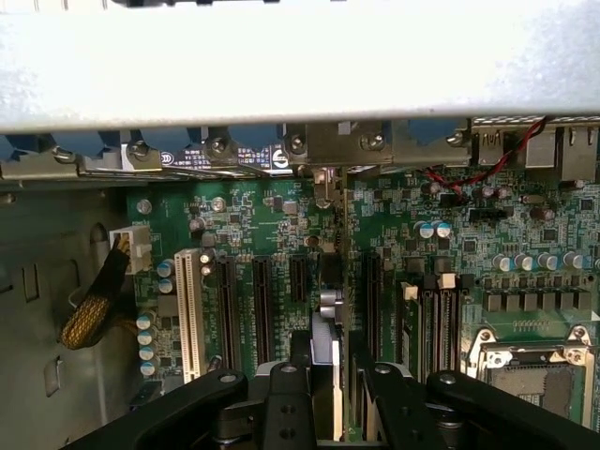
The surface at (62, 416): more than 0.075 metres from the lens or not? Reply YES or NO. YES
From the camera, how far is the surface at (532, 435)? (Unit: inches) It's 3.0 inches away.
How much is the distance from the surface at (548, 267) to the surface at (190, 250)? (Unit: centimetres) ~19.9 centimetres
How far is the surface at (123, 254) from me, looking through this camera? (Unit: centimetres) I'd estimate 16.8 centimetres.
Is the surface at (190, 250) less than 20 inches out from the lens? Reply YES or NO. YES
